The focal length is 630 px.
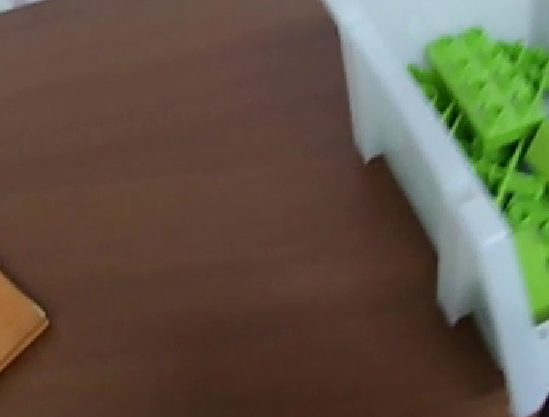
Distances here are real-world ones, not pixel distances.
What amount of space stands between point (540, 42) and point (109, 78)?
9.72 inches

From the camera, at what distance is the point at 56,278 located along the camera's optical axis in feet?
0.922

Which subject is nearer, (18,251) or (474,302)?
(474,302)

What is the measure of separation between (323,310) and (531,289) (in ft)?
0.280

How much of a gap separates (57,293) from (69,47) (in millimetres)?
190

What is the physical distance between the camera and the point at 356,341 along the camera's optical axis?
23.8 cm

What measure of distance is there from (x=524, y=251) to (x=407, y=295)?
2.18 inches

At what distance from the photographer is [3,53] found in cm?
40.5

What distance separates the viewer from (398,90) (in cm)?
20.3

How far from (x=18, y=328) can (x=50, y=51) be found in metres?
0.214

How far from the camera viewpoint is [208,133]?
0.319 m

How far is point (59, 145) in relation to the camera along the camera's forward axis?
1.106ft

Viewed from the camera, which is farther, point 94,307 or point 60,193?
point 60,193

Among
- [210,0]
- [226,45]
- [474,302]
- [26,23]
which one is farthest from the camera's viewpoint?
[26,23]

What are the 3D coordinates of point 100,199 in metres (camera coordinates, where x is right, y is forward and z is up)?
(-0.086, 0.306, 0.004)

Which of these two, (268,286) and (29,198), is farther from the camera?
(29,198)

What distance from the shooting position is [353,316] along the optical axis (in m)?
0.244

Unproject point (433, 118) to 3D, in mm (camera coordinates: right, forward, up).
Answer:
(50, 193, 28)

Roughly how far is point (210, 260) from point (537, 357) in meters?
0.149

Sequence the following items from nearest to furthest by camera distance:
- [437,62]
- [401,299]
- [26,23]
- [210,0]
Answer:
[401,299]
[437,62]
[210,0]
[26,23]

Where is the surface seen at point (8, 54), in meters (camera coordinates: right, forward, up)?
(-0.187, 0.402, 0.106)

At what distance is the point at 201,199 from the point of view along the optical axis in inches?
11.60

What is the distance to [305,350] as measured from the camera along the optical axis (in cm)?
23.9
